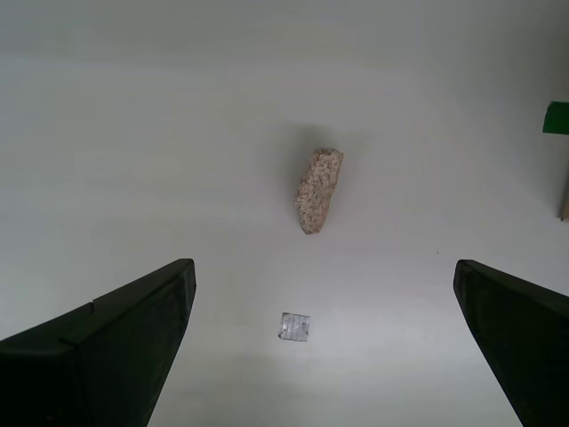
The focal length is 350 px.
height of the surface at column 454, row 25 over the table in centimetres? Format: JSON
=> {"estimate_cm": 0.0}
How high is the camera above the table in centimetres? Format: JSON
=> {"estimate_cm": 28.5}
